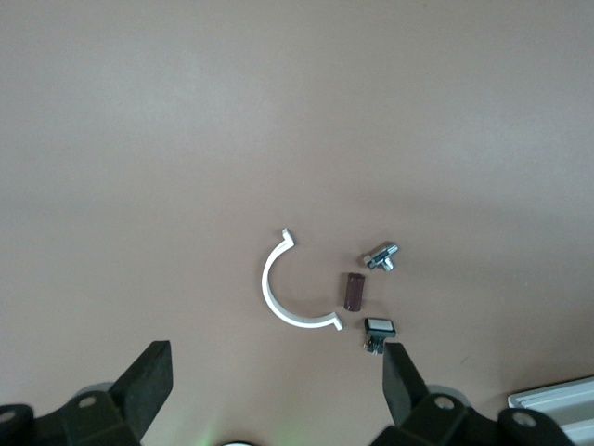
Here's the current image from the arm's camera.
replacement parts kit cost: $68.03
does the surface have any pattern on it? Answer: no, it looks plain, with just a soft sheen and some faint shadows.
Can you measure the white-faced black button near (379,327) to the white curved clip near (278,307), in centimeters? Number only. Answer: 17.8
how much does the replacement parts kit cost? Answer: the replacement parts kit costs $68.03.
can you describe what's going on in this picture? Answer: a few small parts are laid out on a plain surface, including a white curved piece, a shiny metal fitting, a dark brownish-red cylinder and a black part with a pale face. black gripper fingers reach in from the bottom corners. part of a pale, rimmed object shows at the lower right edge.
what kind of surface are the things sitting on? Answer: they're on a smooth, plain beige-grey surface.
